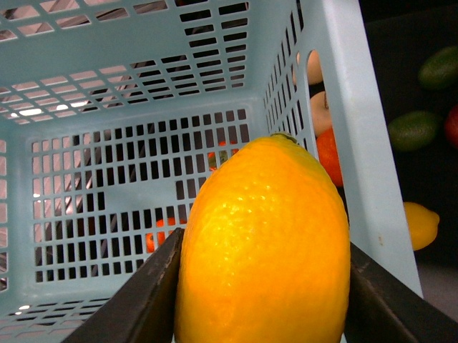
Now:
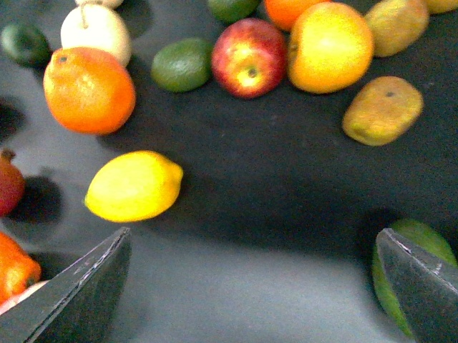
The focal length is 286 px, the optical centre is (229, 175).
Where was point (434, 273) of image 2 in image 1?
on the gripper
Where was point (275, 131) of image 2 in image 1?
out of view
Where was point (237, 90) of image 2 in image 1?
out of view
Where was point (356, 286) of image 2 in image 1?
out of view
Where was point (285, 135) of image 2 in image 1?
out of view
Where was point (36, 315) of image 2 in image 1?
on the gripper
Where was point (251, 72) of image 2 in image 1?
out of view
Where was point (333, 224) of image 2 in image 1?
out of view
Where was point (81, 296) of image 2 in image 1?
on the gripper
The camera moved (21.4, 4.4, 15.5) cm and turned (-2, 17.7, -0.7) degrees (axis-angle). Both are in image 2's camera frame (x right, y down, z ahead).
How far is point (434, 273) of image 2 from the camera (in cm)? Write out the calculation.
Same point in image 1: it moves with the camera, so can't triangulate
Depth by eye ≈ 7.5 cm
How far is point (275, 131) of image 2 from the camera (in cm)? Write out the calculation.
Same point in image 1: out of view, so can't triangulate
Depth by eye ≈ 33.0 cm
